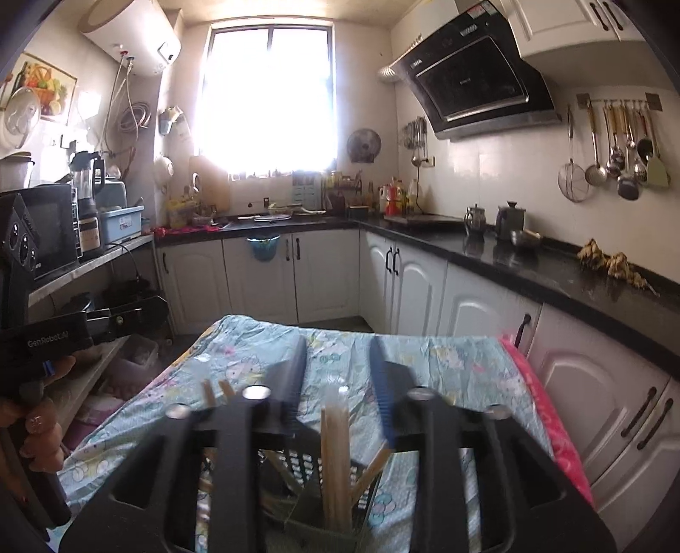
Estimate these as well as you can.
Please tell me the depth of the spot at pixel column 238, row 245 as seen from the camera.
139.4 centimetres
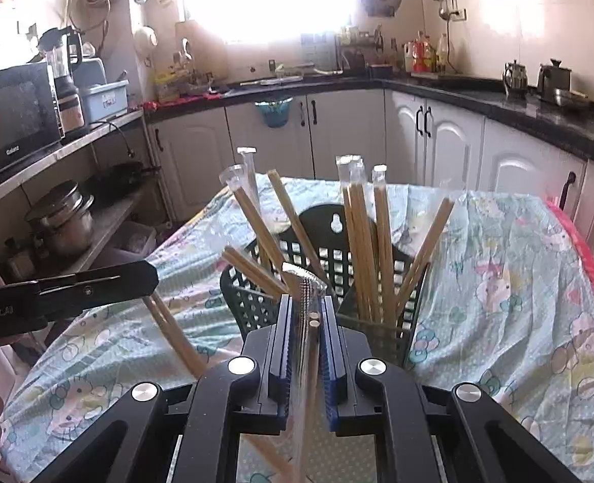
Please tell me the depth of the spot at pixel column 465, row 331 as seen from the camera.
31.3 centimetres
